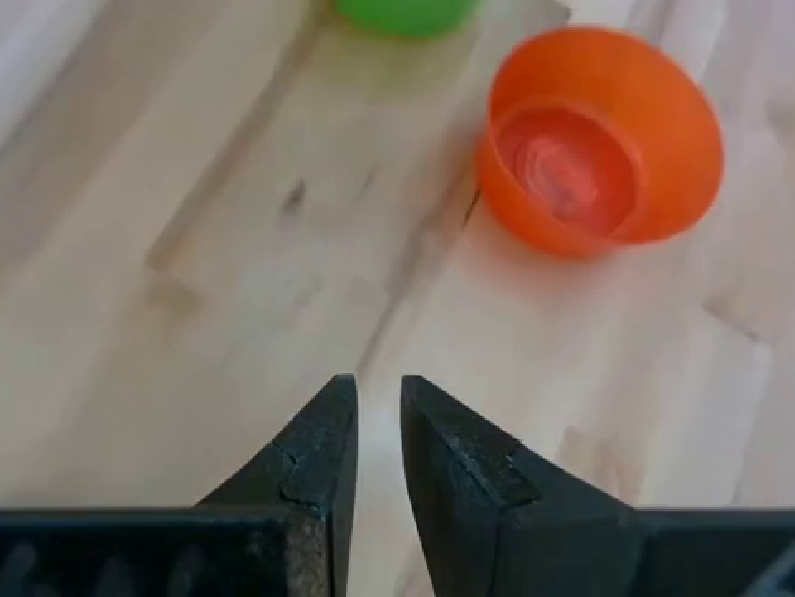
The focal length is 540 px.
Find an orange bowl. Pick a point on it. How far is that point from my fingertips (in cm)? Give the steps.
Where the fingertips would meet: pixel (380, 397), depth ≈ 11.0 cm
Orange bowl: pixel (600, 151), depth ≈ 29.9 cm
Forward = object depth - fingertip depth = 29.9 - 11.0 = 18.9 cm
Right of the fingertips ≈ 14.1 cm
Down from the fingertips ≈ -10.4 cm
Straight-line distance = √(forward² + right² + down²) = √(18.9² + 14.1² + (-10.4)²) = 25.8 cm
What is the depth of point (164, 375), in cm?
24.7
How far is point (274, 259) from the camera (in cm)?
26.7
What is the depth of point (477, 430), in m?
0.079
